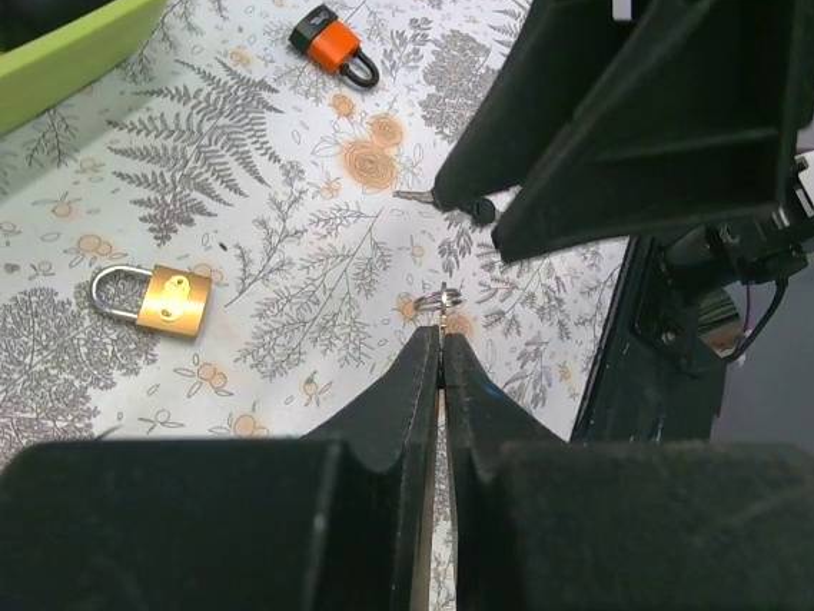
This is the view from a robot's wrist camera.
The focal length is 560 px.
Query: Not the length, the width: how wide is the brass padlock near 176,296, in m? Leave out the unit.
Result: 0.034
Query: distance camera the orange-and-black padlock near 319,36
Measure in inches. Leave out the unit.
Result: 17.0
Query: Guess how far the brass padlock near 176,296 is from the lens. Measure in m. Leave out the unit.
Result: 0.305
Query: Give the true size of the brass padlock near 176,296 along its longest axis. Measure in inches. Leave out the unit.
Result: 2.3
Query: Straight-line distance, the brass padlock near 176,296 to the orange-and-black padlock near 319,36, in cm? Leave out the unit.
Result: 23.9
